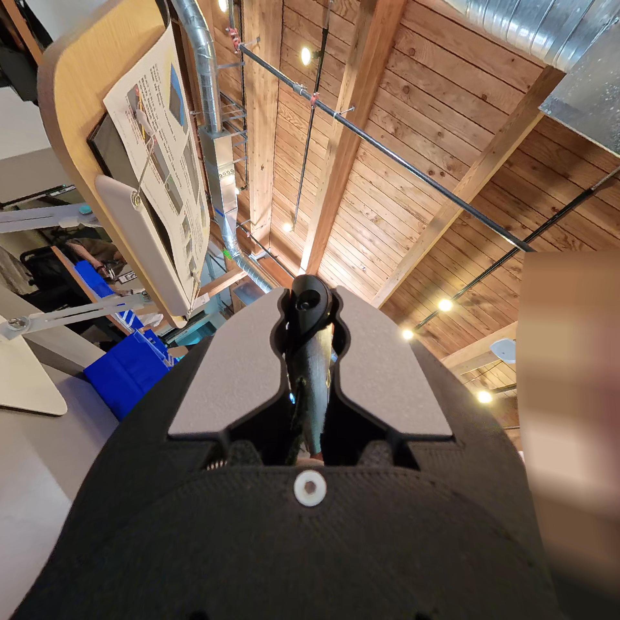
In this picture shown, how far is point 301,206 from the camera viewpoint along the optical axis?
3906mm

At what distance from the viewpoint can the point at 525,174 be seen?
195.1 cm

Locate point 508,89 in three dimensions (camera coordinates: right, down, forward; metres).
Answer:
(1.343, -1.491, 1.760)

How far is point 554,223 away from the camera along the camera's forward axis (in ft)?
6.36

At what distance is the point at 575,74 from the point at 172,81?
1534 millimetres

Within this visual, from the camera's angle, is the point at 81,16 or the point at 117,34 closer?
the point at 117,34

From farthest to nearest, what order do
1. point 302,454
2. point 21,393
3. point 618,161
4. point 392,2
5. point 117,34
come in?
point 392,2 → point 618,161 → point 21,393 → point 117,34 → point 302,454

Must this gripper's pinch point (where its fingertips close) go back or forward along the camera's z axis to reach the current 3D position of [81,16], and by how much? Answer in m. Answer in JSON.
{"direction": "forward", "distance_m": 2.699}

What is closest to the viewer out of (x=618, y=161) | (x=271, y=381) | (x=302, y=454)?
(x=271, y=381)

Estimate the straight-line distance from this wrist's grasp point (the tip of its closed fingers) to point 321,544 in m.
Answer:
0.11

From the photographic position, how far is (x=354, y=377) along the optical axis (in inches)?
3.02

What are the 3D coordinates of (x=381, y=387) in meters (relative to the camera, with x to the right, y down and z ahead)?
(0.020, 0.022, 0.073)

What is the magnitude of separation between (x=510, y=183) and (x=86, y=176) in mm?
2699

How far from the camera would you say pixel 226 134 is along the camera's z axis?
3.17 m

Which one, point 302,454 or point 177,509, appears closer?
point 177,509

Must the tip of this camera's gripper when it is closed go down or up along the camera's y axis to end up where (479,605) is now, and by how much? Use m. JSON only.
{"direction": "down", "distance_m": 0.052}

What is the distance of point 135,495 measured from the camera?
0.05 meters

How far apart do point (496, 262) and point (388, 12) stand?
211.4 cm

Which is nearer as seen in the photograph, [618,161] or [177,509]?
[177,509]

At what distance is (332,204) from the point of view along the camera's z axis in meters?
3.23

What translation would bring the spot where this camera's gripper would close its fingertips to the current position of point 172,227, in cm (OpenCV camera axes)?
(-16.6, -8.9, 17.0)

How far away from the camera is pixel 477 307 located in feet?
9.34

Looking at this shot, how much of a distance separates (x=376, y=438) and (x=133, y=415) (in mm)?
62

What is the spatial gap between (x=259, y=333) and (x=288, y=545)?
61 mm

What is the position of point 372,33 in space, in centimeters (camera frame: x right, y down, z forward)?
(44.0, -195.0, 183.2)

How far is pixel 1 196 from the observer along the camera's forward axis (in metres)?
3.43

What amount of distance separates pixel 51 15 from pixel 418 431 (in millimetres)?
4872
